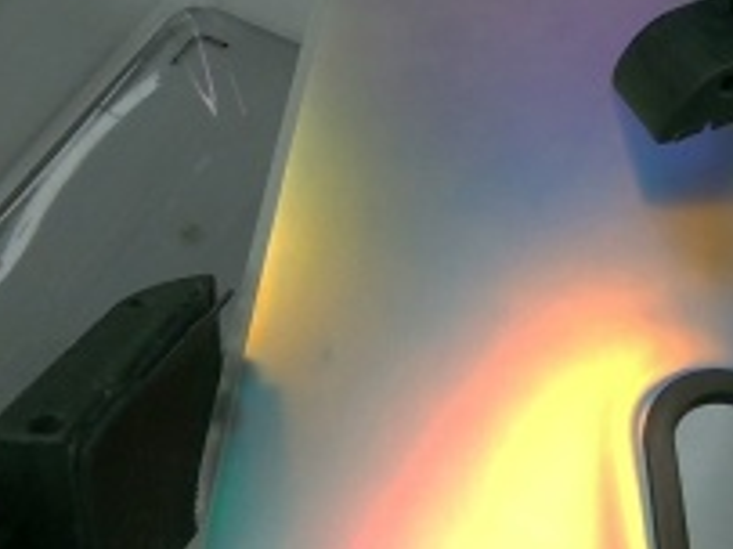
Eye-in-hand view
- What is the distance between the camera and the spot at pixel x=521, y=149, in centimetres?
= 10.2
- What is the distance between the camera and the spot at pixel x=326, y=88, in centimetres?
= 11.8
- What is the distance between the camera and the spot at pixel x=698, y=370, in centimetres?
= 8.2
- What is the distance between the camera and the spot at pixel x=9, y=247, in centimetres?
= 34.8
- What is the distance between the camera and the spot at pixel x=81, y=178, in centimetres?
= 36.2
